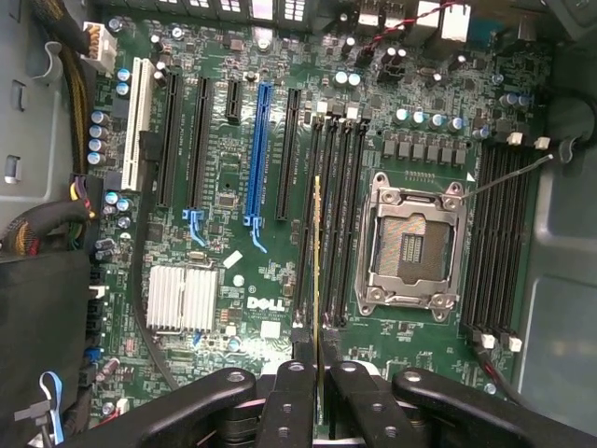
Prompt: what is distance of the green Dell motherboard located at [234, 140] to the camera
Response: 255 mm.

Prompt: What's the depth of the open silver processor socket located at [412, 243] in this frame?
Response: 264 mm.

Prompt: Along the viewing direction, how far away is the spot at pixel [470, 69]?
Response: 265 mm.

